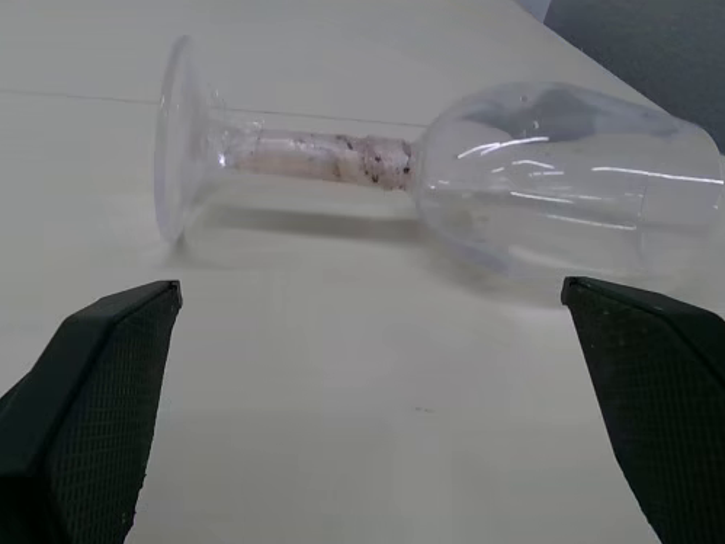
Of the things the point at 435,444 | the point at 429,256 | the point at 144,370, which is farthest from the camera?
the point at 429,256

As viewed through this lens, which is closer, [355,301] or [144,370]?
[144,370]

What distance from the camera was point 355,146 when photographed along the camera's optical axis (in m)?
0.22

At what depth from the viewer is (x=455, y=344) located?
8.19 inches

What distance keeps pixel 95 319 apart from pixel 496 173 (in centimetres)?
17.2

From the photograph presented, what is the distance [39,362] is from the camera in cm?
6.5

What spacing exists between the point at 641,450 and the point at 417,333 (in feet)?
0.42

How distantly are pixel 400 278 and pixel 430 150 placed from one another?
51 mm

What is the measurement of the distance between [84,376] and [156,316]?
0.03 m

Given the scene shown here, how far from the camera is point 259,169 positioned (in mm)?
219

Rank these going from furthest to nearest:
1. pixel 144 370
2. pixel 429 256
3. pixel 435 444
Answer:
pixel 429 256 → pixel 435 444 → pixel 144 370

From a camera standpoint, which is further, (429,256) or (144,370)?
(429,256)

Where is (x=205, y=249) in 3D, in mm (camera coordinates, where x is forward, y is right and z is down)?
(222, -62, -9)

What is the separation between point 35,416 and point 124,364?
0.02 metres

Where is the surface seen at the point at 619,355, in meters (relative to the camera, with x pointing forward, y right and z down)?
(0.089, 0.038, 0.012)

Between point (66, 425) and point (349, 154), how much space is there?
17.2cm

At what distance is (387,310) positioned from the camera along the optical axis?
0.707 ft

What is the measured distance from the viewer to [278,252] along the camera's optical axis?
0.23 meters

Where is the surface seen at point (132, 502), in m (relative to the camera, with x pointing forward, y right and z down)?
(0.076, -0.031, 0.031)

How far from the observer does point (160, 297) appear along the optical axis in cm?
9.1

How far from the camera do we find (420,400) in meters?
0.18

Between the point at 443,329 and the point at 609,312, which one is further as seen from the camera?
the point at 443,329

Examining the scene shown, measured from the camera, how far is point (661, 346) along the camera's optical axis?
79 mm
